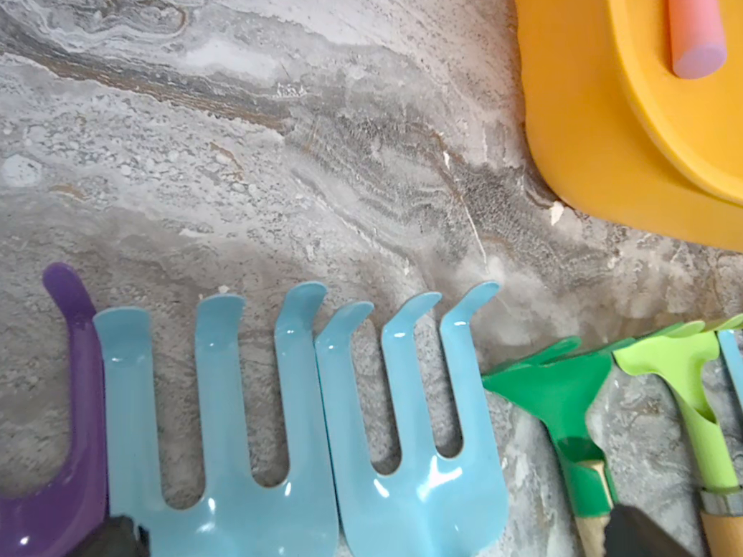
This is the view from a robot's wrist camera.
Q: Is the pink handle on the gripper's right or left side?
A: right
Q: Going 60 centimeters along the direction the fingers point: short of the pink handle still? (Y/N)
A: N
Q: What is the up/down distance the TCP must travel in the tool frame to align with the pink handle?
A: 8 centimeters up
